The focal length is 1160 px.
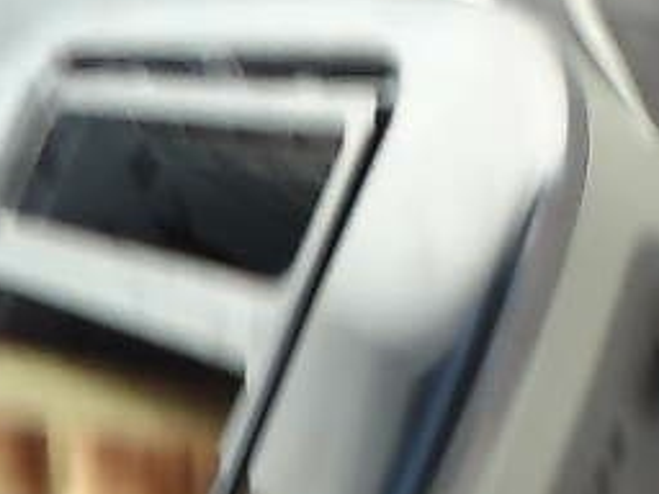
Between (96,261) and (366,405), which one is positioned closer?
(366,405)

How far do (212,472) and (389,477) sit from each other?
48 mm

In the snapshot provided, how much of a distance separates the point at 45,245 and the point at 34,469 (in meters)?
0.118

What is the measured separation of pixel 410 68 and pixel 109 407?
94mm

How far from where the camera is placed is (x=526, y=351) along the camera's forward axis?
0.199m

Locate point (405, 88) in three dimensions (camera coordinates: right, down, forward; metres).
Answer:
(0.015, -0.032, 0.237)

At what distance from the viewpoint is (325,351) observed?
8.74 inches

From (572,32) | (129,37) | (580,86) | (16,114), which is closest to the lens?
(580,86)

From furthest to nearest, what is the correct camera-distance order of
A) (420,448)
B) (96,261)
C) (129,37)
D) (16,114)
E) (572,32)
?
1. (572,32)
2. (16,114)
3. (129,37)
4. (96,261)
5. (420,448)

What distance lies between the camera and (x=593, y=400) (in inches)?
8.28

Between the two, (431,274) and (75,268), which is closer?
(431,274)

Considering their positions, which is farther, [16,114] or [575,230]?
[16,114]

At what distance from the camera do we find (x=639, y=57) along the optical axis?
45.1 cm

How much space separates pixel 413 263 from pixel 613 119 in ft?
0.163

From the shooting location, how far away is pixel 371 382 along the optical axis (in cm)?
21.0

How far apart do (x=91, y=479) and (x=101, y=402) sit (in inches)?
0.92

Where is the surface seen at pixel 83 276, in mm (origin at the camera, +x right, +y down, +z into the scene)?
(-62, 8, 304)

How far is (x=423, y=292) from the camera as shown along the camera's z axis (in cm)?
21.0

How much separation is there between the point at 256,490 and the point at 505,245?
0.222ft

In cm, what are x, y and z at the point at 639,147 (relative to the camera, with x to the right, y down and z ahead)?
(6.1, -2.0, 22.9)

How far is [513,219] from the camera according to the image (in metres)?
0.204

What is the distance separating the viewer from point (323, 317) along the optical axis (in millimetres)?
226

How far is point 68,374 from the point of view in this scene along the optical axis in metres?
0.282
